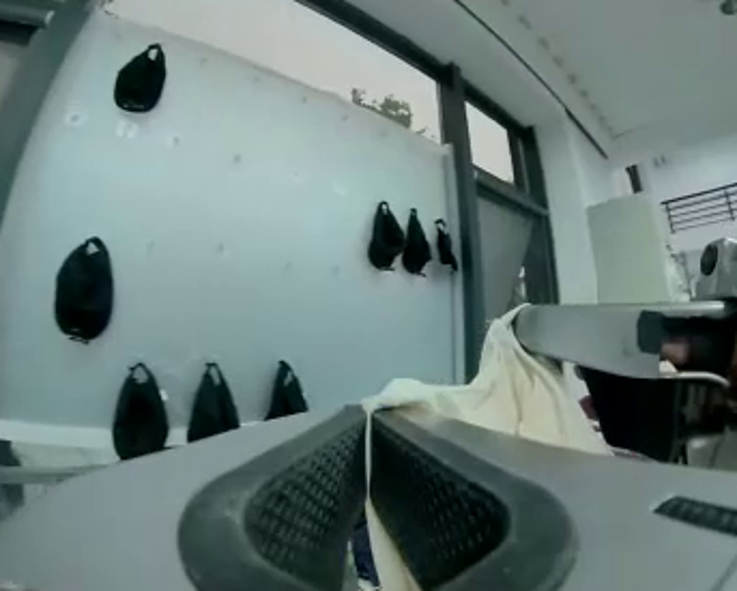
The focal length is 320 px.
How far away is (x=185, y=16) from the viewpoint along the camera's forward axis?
31.24 inches

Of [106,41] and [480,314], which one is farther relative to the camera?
[480,314]

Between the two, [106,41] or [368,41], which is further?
[368,41]

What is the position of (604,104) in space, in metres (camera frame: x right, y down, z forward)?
(1.981, -1.504, 2.042)

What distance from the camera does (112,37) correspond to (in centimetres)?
64.5

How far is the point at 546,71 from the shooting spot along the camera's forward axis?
1.669 metres

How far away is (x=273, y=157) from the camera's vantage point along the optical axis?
98.2cm

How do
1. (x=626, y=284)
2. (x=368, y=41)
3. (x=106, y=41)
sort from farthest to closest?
1. (x=626, y=284)
2. (x=368, y=41)
3. (x=106, y=41)

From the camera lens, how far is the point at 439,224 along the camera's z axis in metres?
1.418

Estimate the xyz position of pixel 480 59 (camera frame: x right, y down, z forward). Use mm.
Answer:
(651, -1318, 1488)

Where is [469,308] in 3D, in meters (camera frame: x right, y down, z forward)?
(0.443, 0.063, 1.406)

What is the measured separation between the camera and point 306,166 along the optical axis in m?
1.054

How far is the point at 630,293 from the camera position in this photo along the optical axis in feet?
5.129

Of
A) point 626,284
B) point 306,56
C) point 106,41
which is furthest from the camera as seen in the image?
point 626,284

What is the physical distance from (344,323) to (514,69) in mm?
1758

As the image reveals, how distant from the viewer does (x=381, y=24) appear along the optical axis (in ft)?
4.206

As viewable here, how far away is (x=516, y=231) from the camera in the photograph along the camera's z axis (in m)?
1.895

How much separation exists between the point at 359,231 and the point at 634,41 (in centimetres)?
226.9

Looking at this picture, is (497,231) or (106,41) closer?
(106,41)

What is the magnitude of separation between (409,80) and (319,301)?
50.26 inches

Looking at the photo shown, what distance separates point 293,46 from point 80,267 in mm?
1122

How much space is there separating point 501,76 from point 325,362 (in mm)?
1881

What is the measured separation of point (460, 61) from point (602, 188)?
1.670 metres
